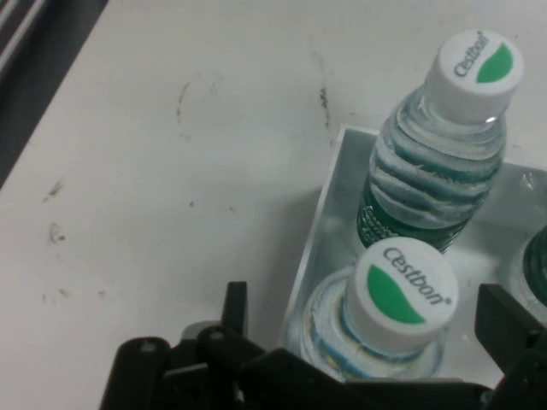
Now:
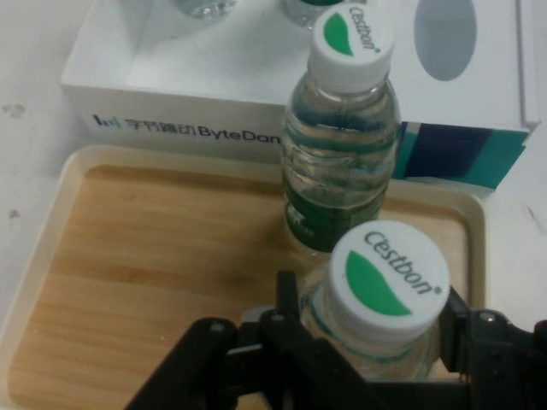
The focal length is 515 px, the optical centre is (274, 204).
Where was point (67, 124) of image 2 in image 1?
out of view
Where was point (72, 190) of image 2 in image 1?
out of view
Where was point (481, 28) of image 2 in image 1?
out of view
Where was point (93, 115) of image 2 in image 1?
out of view
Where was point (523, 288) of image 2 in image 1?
out of view
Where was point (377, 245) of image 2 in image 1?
moved
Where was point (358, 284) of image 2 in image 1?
moved
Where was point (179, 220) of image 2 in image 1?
out of view
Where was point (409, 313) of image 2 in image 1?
moved
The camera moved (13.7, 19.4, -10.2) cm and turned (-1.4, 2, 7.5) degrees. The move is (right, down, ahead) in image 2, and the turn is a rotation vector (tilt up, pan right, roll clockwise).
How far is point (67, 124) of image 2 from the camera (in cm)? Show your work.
Match in image 1: out of view, so can't triangulate
Estimated depth ≈ 42.6 cm
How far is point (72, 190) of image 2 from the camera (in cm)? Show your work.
Match in image 1: out of view, so can't triangulate
Estimated depth ≈ 39.1 cm
